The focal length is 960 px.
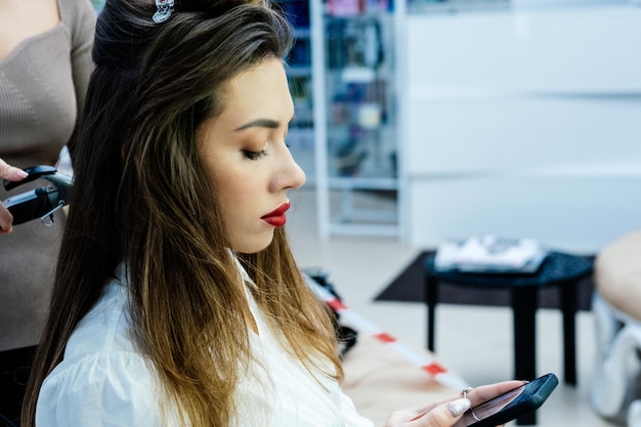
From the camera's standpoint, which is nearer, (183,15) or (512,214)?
(183,15)

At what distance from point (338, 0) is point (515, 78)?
46.3 inches

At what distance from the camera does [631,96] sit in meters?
5.16

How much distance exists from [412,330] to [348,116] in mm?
2186

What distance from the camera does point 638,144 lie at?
205 inches

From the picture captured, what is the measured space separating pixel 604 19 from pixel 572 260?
86.0 inches

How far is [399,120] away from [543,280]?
2759 mm

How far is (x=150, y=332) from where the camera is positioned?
1064mm

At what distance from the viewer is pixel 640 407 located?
112 inches

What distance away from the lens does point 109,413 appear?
1.01 meters

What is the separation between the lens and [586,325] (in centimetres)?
410

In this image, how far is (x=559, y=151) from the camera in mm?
5324

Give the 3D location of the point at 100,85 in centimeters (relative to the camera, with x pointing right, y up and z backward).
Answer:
(-26, 15, -114)

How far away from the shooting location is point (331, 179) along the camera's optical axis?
6.11 meters

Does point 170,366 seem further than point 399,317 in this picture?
No

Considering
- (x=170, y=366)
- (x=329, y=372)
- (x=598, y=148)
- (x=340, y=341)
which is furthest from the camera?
(x=598, y=148)

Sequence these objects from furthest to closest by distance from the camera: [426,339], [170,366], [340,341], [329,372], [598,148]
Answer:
[598,148], [426,339], [340,341], [329,372], [170,366]

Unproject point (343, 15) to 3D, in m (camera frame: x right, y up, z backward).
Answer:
(0.14, 1.19, -5.75)

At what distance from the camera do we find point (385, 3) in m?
5.65

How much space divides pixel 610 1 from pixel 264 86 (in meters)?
4.39

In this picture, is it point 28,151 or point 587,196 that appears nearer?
point 28,151

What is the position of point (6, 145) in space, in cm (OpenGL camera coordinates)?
(-49, 11, -151)

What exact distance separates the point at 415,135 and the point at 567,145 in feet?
2.82
